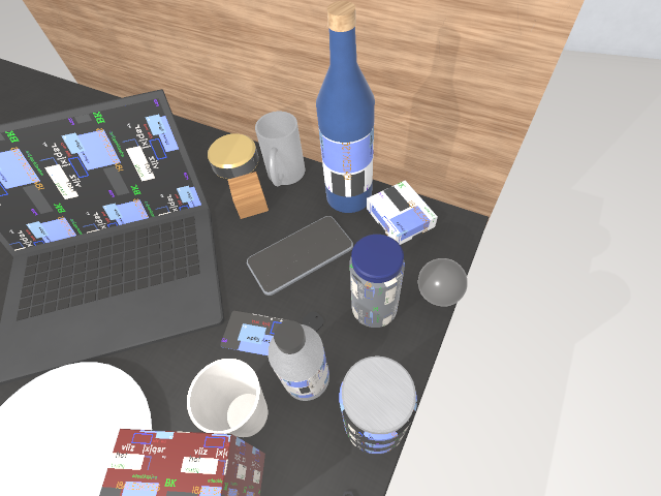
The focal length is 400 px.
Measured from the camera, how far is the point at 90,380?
1.705ft

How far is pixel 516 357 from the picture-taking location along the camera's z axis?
1407 mm

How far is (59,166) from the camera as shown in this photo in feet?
1.892

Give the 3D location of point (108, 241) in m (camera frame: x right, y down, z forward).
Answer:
(-0.351, -0.011, 0.642)

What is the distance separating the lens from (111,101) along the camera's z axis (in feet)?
1.785

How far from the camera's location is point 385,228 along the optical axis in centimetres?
62.1

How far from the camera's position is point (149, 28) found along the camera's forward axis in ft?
3.232

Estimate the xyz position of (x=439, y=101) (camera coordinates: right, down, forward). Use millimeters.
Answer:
(208, -279, 772)

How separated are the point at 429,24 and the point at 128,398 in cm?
71.1

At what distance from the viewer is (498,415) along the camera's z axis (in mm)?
1309

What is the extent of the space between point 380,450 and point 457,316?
115.3 centimetres

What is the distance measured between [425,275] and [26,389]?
0.528 meters

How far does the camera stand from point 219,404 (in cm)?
47.7

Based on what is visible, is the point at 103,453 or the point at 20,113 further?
the point at 20,113

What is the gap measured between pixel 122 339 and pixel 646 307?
1.704 m

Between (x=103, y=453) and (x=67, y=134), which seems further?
(x=67, y=134)
